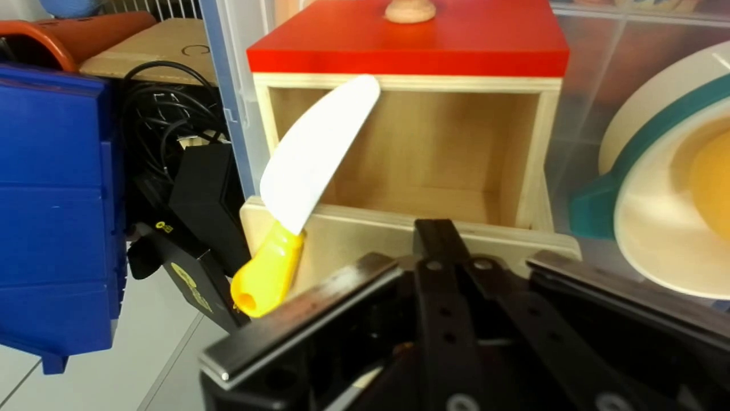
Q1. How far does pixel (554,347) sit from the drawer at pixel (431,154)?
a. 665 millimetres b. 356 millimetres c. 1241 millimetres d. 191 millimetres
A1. d

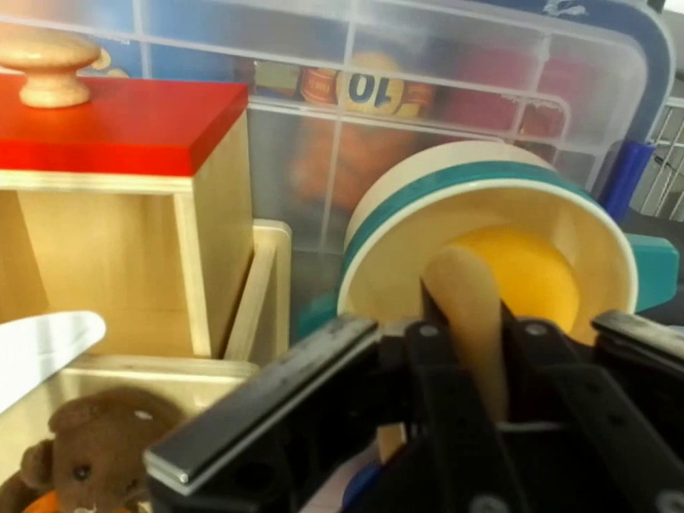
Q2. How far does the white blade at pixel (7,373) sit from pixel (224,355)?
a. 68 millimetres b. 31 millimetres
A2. a

